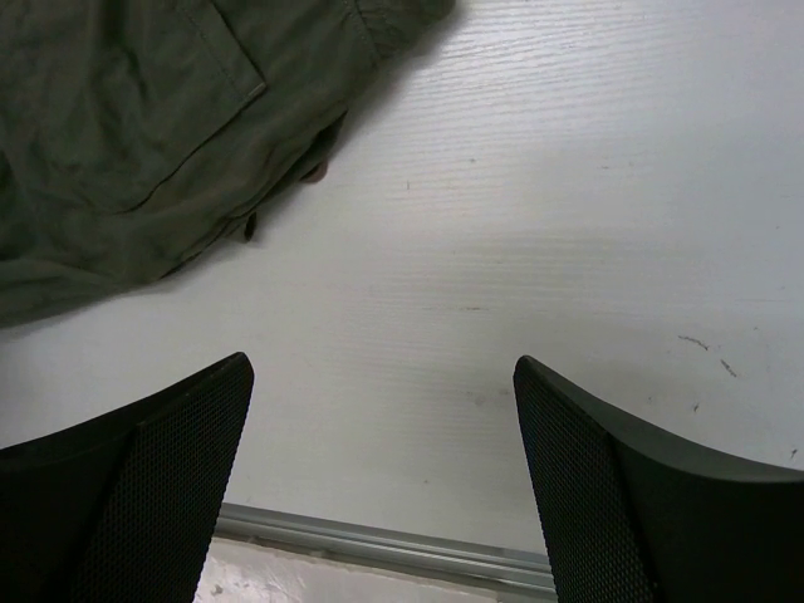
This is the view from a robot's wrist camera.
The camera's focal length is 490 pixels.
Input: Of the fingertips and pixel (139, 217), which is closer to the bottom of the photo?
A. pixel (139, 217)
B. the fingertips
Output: B.
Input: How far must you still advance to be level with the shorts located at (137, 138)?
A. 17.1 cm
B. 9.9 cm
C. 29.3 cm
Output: A.
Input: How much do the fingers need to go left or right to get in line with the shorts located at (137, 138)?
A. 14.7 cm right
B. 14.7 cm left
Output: B.
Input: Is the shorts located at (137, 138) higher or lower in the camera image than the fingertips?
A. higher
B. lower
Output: A.
